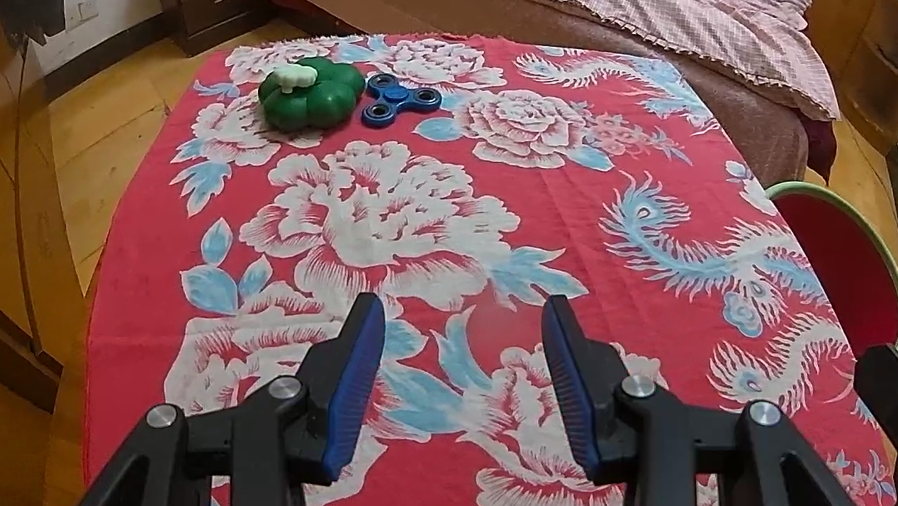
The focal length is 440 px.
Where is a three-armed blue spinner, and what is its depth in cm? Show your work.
Location: (401, 102)
Edge pixels: (371, 98), (436, 109)
Size in the image = √((436 − 371)² + (109 − 98)²) = 66 px
Physical size ≈ 5.8 cm
Depth = focal length × physical size ÷ size in the image = 440 × 5.8 ÷ 66 = 38.7 cm
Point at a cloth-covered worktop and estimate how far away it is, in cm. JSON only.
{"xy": [446, 219], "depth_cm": 29.1}
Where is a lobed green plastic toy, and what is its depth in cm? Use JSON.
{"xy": [311, 96], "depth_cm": 33.1}
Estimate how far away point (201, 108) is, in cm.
35.4
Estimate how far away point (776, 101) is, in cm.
67.8
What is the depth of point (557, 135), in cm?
36.7
